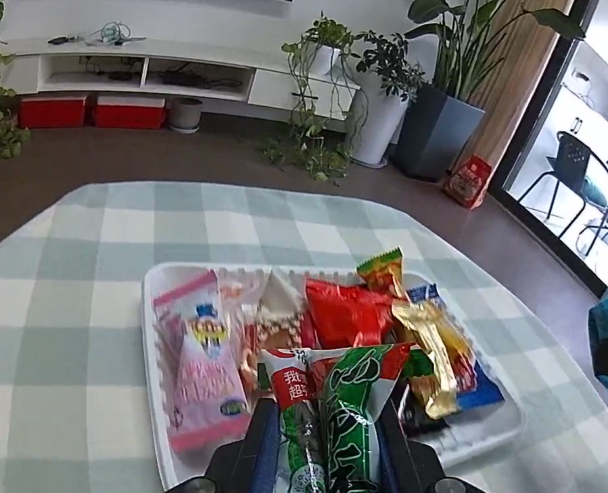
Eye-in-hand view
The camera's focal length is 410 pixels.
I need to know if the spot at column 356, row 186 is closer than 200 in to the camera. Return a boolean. True
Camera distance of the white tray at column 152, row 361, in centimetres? Approximately 23.6 cm.
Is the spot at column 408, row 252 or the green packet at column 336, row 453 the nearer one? The green packet at column 336, row 453.
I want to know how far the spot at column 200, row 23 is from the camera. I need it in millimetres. Approximately 1848 mm.
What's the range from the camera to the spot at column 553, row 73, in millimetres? Approximately 2207 mm.
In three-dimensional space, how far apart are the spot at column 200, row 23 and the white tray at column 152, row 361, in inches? Approximately 82.2 in.
